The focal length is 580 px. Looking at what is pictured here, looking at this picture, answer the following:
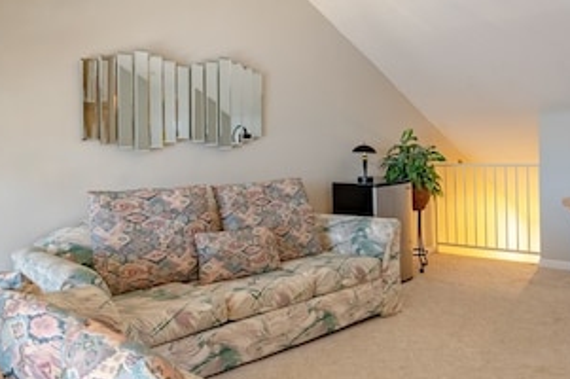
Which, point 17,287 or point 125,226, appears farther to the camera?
point 125,226

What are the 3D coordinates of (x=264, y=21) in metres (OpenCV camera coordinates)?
(-0.15, -1.32, 4.52)

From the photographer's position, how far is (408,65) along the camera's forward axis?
205 inches

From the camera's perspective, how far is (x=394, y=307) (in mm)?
3980

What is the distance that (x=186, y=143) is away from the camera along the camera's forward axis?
4080mm

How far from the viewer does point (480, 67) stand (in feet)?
15.9

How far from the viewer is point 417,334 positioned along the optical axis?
356cm

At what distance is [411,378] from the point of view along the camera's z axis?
2.93m

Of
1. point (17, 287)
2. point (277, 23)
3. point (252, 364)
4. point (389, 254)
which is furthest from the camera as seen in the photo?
point (277, 23)

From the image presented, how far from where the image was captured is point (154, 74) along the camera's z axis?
3829 millimetres

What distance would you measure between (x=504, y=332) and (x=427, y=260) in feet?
6.65

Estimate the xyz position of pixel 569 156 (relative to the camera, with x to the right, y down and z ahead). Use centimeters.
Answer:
(258, -30, 509)

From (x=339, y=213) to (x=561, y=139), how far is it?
7.10 ft

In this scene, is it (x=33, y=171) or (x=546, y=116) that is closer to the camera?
(x=33, y=171)

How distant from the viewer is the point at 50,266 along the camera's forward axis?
2808 mm

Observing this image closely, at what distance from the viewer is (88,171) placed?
11.9 feet

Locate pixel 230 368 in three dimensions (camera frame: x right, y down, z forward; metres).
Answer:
(-0.27, 0.91, 3.11)

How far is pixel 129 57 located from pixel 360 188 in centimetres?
203

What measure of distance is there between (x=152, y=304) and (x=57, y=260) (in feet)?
1.58

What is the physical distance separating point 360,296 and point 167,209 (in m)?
1.31

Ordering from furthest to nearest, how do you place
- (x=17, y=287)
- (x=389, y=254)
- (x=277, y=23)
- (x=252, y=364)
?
(x=277, y=23), (x=389, y=254), (x=252, y=364), (x=17, y=287)

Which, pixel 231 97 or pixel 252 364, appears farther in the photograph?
pixel 231 97

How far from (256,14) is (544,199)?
3117 millimetres
